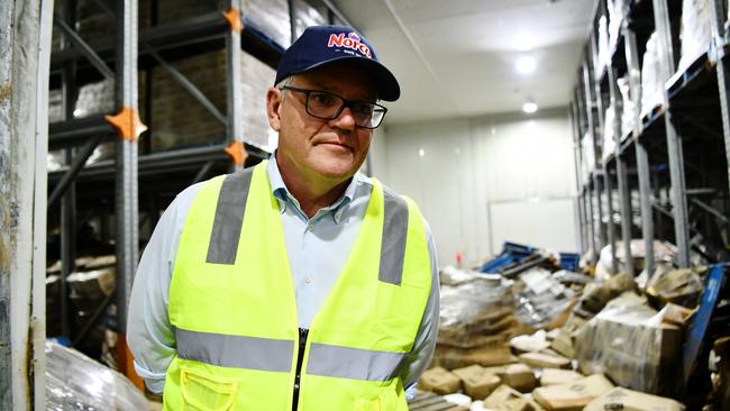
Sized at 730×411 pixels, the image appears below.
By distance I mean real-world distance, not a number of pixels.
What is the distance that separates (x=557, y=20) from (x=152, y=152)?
26.5 ft

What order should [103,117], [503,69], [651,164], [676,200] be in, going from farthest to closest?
[503,69], [651,164], [676,200], [103,117]

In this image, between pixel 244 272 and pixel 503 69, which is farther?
pixel 503 69

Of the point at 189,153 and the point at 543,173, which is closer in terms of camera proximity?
the point at 189,153

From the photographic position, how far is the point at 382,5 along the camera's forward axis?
826 cm

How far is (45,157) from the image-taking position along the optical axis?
1.45 metres

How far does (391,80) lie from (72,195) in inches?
200

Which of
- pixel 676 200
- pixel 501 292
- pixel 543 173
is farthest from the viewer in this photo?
pixel 543 173

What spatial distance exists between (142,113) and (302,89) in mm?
4535

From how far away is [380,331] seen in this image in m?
1.34

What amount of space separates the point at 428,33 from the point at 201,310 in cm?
920

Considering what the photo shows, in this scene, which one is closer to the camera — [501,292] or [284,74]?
[284,74]

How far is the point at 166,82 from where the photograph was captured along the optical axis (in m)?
5.24

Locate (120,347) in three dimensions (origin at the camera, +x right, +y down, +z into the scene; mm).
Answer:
(-1819, 1058, 3400)

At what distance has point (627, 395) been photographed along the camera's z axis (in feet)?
10.1

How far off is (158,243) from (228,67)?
11.6 feet

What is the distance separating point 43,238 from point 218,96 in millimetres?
3766

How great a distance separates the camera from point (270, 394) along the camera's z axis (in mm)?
1230

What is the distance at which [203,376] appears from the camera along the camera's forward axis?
1.27 m

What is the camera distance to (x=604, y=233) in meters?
11.6

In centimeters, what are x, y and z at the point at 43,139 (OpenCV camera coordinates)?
(-102, -21, 145)

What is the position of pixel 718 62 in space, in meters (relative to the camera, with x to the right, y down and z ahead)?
(2.46, -1.00, 3.18)

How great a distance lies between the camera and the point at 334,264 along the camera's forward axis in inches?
56.9
